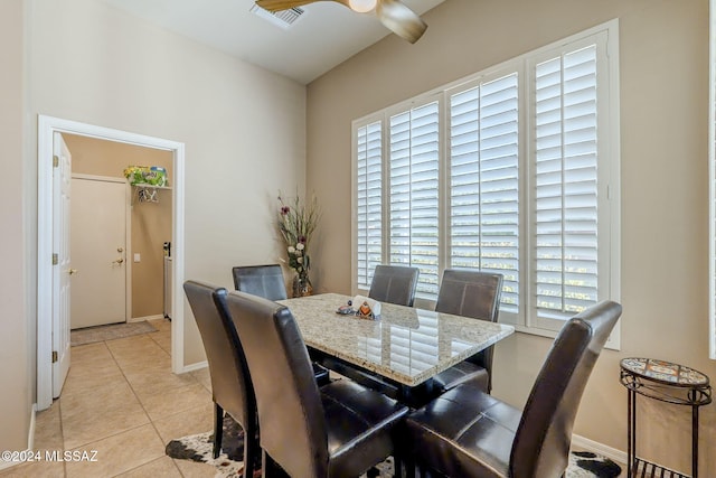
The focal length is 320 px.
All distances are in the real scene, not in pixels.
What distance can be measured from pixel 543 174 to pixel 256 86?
325cm

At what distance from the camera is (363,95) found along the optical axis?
11.6 ft

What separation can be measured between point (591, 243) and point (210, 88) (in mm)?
3723

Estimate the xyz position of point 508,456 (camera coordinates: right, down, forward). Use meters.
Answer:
(0.53, 0.76, 1.13)

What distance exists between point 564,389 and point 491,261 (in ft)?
4.95

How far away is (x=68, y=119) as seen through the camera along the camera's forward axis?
8.55 ft

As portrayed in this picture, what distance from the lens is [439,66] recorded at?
2.81 metres

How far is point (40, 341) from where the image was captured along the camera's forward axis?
2.50 metres

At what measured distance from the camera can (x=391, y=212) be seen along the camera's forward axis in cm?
318

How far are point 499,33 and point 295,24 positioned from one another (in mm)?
1846

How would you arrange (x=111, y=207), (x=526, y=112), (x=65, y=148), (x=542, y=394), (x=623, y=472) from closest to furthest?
(x=542, y=394) < (x=623, y=472) < (x=526, y=112) < (x=65, y=148) < (x=111, y=207)

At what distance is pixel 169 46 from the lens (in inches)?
124

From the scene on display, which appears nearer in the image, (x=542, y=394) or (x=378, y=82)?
(x=542, y=394)

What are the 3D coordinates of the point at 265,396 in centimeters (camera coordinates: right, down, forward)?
(-38, 64, 130)

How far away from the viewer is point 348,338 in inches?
61.7

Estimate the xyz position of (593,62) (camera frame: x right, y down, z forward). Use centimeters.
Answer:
(144, -108, 195)

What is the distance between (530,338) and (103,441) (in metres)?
2.94

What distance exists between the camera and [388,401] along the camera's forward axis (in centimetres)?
150

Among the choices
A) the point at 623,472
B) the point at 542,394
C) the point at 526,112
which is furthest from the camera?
the point at 526,112

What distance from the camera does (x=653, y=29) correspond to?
1.78 m

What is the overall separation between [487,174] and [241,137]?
271 cm

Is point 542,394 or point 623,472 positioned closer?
point 542,394

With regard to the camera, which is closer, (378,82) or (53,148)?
(53,148)
